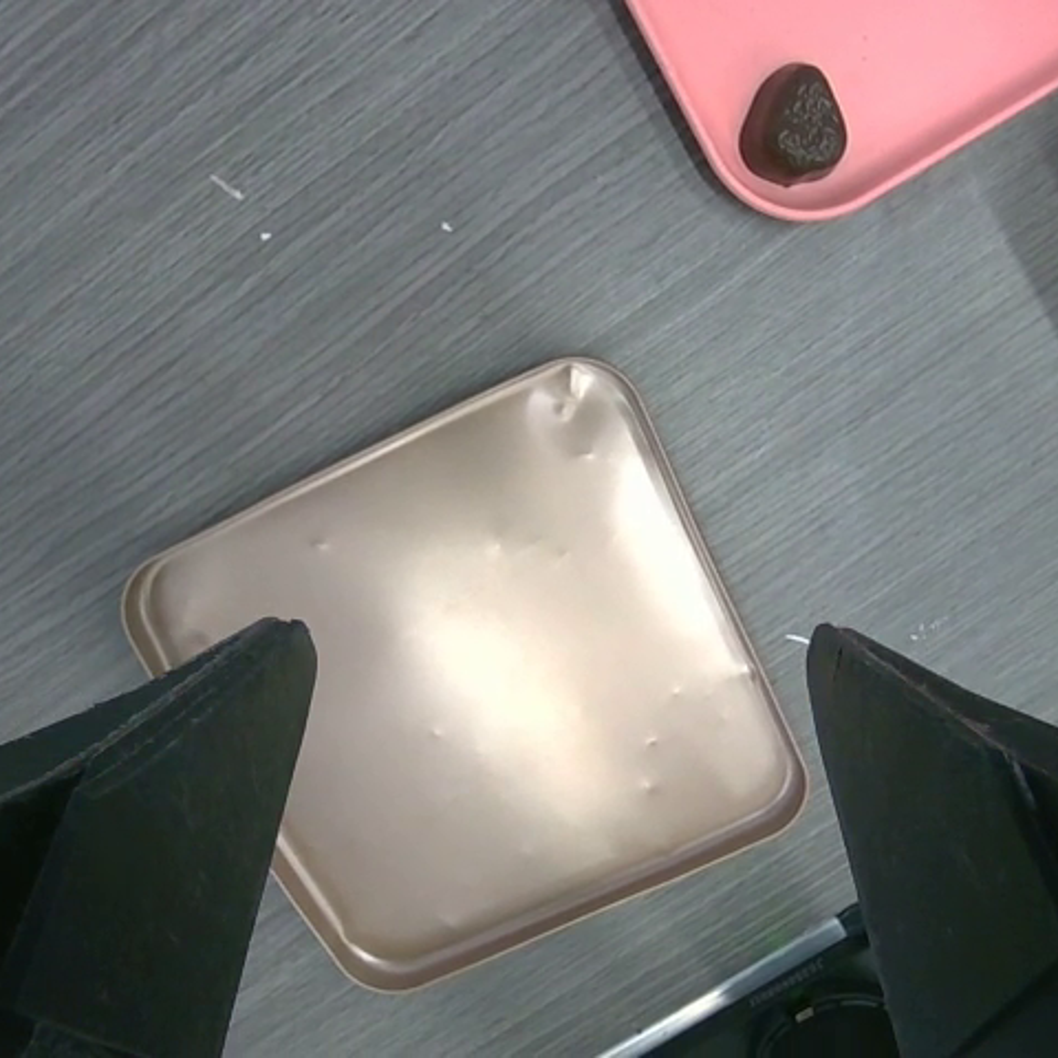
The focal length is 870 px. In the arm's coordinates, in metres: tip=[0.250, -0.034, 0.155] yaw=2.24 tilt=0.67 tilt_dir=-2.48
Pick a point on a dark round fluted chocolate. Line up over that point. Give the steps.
Dark round fluted chocolate: at (792, 131)
Where the gripper would land: (557, 501)
Gap right in the picture ≈ 0.068 m
Gap up in the picture ≈ 0.112 m
Picture right, in the arm's axes = (cos(yaw), sin(yaw)) = (cos(2.24), sin(2.24)) = (-0.620, 0.784)
Picture up, in the arm's axes = (-sin(yaw), cos(yaw)) = (-0.784, -0.620)
Move = gap right * picture right + gap up * picture up = 0.068 * (-0.620, 0.784) + 0.112 * (-0.784, -0.620) = (-0.130, -0.016) m
Target = tip + move = (0.250, -0.034) + (-0.130, -0.016) = (0.120, -0.050) m
Length of the move = sqrt((-0.130)^2 + (-0.016)^2) = 0.131 m
Lined up to begin with (within 0.02 m)? 0.131 >= 0.02, so no
